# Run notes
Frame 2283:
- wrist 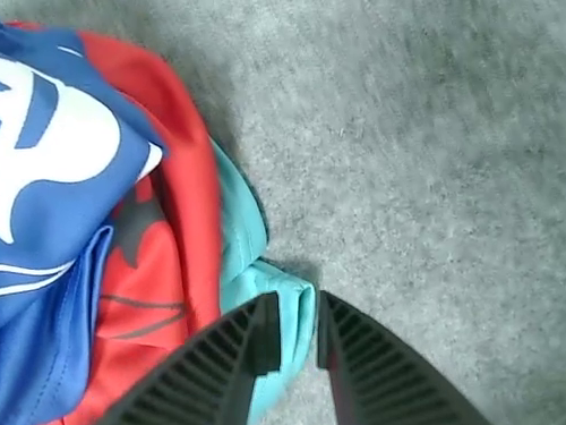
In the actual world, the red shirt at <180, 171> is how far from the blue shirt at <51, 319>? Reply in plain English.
I get 3.2 inches.

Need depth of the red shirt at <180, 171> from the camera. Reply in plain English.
Roughly 8.9 inches.

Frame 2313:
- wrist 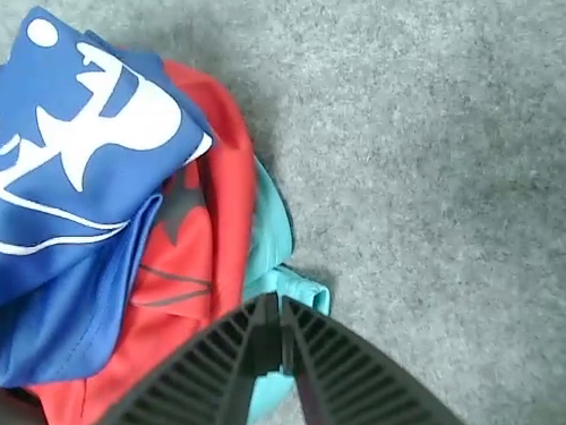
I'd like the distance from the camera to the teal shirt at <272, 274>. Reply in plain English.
That's 11.1 inches.

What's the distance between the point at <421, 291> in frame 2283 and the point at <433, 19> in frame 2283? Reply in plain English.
I'd say 5.1 inches.

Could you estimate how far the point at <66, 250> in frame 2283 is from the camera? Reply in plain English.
Depth: 7.4 inches.

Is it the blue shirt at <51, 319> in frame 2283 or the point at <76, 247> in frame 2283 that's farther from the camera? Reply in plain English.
The blue shirt at <51, 319> in frame 2283 lies farther out.

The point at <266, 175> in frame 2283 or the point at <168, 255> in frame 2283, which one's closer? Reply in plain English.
The nearer one is the point at <168, 255> in frame 2283.

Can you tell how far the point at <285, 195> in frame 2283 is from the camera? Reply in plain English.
I'd estimate 10.2 inches.

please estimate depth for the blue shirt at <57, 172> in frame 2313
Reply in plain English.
I'd say 8.3 inches.

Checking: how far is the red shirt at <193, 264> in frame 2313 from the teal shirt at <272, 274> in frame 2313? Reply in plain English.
~2.0 inches

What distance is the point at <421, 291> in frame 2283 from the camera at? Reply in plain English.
Somewhere near 9.8 inches.

